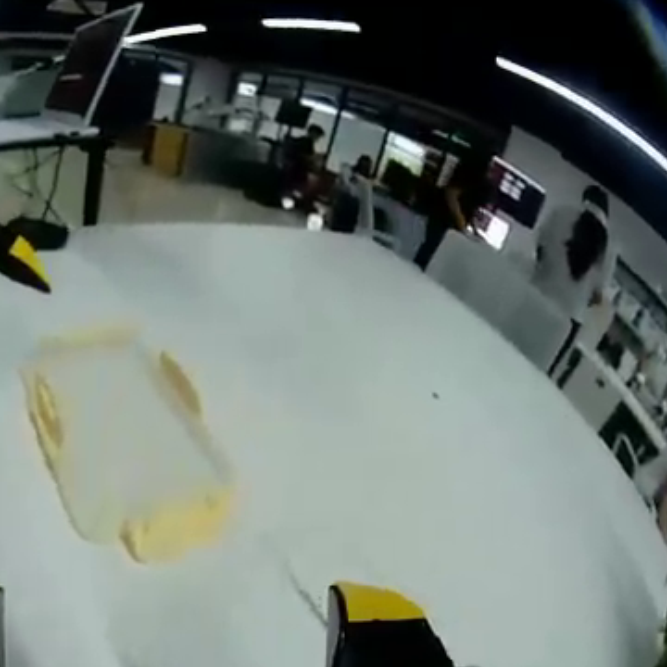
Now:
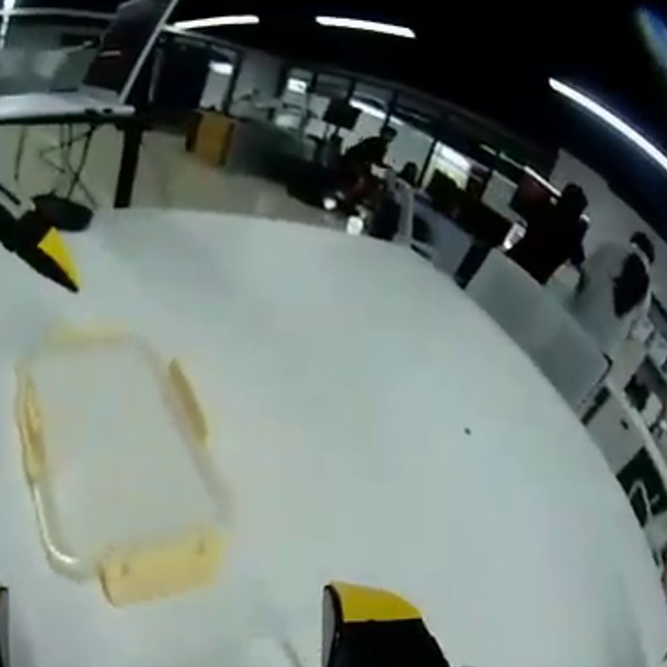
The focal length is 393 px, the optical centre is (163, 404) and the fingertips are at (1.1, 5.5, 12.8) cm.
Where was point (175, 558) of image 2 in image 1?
[189, 518]
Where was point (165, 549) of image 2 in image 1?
[180, 511]
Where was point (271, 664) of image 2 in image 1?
[284, 602]
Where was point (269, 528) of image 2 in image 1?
[268, 489]
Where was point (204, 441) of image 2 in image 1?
[200, 419]
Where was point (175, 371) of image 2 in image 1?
[165, 361]
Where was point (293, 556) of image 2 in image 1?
[293, 512]
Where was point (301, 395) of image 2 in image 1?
[281, 375]
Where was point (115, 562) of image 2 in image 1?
[138, 524]
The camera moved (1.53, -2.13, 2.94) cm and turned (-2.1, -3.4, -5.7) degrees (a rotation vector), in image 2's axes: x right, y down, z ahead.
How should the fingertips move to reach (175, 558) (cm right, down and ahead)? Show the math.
Same point in image 1: (189, 518)
Lens distortion: too large to triangulate
Depth ≈ 19.6 cm
Right of the camera ≈ 0.6 cm
Down from the camera ≈ 8.2 cm
Offset = (right, down, depth) − fingertips = (0.6, 8.2, 19.6) − (1.1, 5.5, 12.8) = (-0.5, 2.7, 6.8) cm
Between the fingers? no
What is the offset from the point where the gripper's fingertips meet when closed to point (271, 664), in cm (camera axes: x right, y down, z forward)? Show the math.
Same point in image 1: (284, 602)
Lens distortion: too large to triangulate
Depth ≈ 16.4 cm
Right of the camera ≈ 5.6 cm
Down from the camera ≈ 13.4 cm
Offset = (right, down, depth) − fingertips = (5.6, 13.4, 16.4) − (1.1, 5.5, 12.8) = (4.5, 7.9, 3.6) cm
Between the fingers? no
